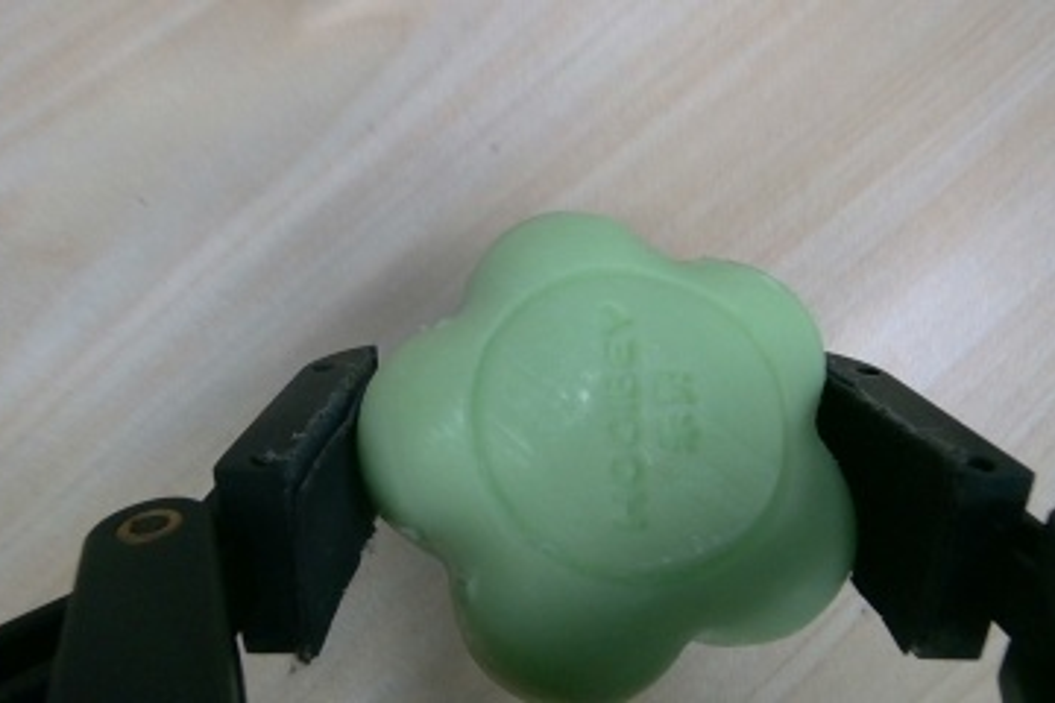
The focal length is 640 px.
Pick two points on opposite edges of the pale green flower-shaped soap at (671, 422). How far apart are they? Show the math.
True span ≈ 5.6 cm
Edges: (401, 528), (821, 364)
Span in pixels = √((821 − 401)² + (528 − 364)²) = 451 px
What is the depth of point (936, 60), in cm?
13.9
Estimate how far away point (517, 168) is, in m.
0.131
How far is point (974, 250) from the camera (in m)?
0.138
